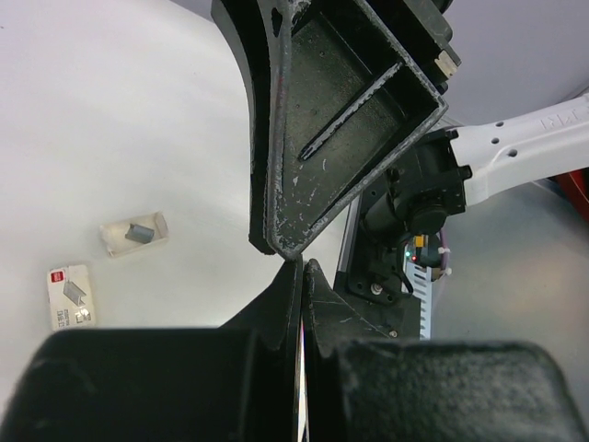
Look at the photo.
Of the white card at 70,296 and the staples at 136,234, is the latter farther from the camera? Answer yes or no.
Yes.
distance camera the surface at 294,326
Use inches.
3.2
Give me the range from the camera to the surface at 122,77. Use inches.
17.2
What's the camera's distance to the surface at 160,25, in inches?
19.9
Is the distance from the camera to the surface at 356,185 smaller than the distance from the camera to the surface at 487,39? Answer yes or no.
Yes.
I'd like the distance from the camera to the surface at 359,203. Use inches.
18.7
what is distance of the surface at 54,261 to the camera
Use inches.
12.3
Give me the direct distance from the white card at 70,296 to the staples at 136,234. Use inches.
3.2
